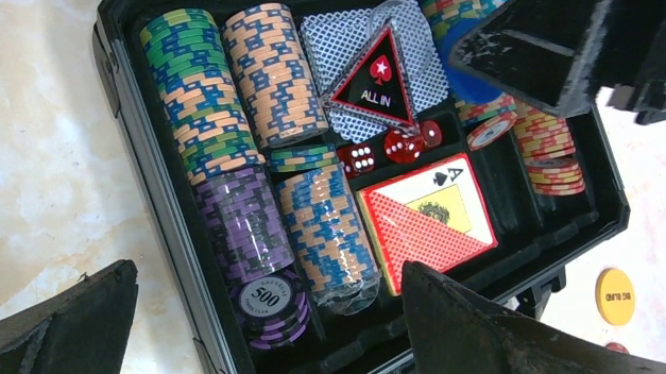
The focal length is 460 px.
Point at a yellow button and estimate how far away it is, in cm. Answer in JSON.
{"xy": [615, 292], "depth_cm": 38.8}
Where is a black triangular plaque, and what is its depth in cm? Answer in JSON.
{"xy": [371, 94], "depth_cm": 26.4}
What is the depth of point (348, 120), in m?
0.267
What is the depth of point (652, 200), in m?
0.433
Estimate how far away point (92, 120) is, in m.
0.236
